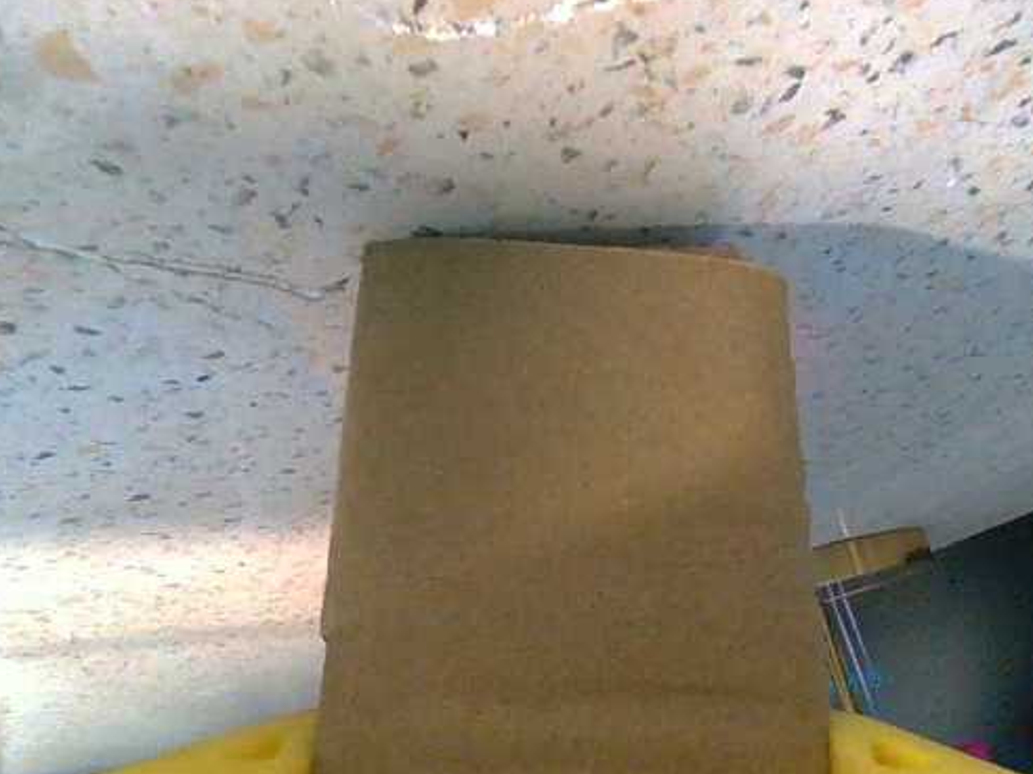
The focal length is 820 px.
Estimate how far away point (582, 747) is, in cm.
7.8
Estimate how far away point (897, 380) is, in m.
0.208
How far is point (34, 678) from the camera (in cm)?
29.3
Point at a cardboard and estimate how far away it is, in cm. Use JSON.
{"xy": [572, 745], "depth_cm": 7.8}
